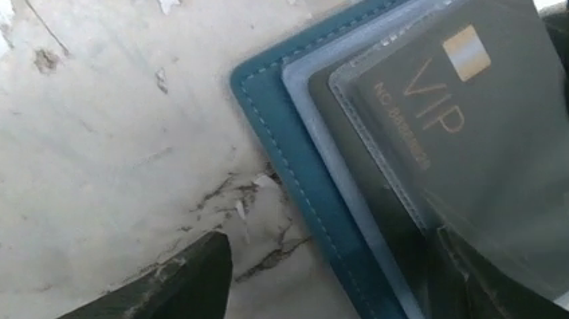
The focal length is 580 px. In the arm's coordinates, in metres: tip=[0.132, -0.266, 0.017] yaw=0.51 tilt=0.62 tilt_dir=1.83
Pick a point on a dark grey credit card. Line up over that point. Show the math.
Dark grey credit card: pixel (494, 150)
Where the gripper would land: (327, 238)
Gap right in the image ≈ 0.041 m
Gap up in the image ≈ 0.024 m
Image right, in the arm's axes = (cos(yaw), sin(yaw)) = (cos(0.51), sin(0.51)) = (0.873, 0.488)
Image up, in the arm's axes = (-sin(yaw), cos(yaw)) = (-0.488, 0.873)
Move = gap right × image right + gap up × image up = 0.041 × (0.873, 0.488) + 0.024 × (-0.488, 0.873) = (0.024, 0.041) m
New position = tip + move = (0.132, -0.266) + (0.024, 0.041) = (0.156, -0.225) m
Distance to move = √(0.024² + 0.041²) = 0.048 m
Lined up before the move (within 0.02 m)? 0.048 ≥ 0.02, so no
